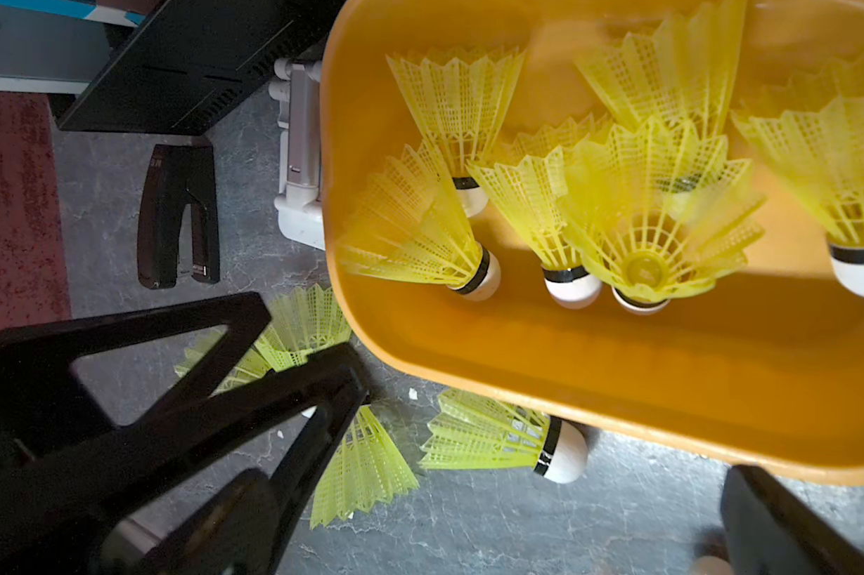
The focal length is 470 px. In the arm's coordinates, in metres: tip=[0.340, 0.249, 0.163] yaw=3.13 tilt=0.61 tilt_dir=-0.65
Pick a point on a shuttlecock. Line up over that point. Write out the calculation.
Shuttlecock: pixel (844, 130)
Where the gripper would land: (652, 313)
Gap right in the image ≈ 0.061 m
Gap up in the image ≈ 0.073 m
Image right, in the arm's axes = (cos(yaw), sin(yaw)) = (cos(3.13), sin(3.13)) = (-1.000, 0.012)
Image up, in the arm's axes = (-sin(yaw), cos(yaw)) = (-0.012, -1.000)
Move = gap right × image right + gap up × image up = 0.061 × (-1.000, 0.012) + 0.073 × (-0.012, -1.000) = (-0.062, -0.072) m
Target = tip + move = (0.340, 0.249) + (-0.062, -0.072) = (0.278, 0.177) m
Length of the move = √((-0.062)² + (-0.072)²) = 0.095 m
Already lined up (within 0.02 m)? 0.095 ≥ 0.02, so no
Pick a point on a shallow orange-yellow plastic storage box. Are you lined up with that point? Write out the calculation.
Shallow orange-yellow plastic storage box: pixel (793, 376)
Where the gripper would land: (652, 313)
Gap right in the image ≈ 0.056 m
Gap up in the image ≈ -0.012 m
Image right, in the arm's axes = (cos(yaw), sin(yaw)) = (cos(3.13), sin(3.13)) = (-1.000, 0.012)
Image up, in the arm's axes = (-sin(yaw), cos(yaw)) = (-0.012, -1.000)
Move = gap right × image right + gap up × image up = 0.056 × (-1.000, 0.012) + (-0.012) × (-0.012, -1.000) = (-0.056, 0.013) m
Target = tip + move = (0.340, 0.249) + (-0.056, 0.013) = (0.284, 0.262) m
Length of the move = √((-0.056)² + 0.013²) = 0.057 m
Lined up (within 0.02 m)? 0.057 ≥ 0.02, so no
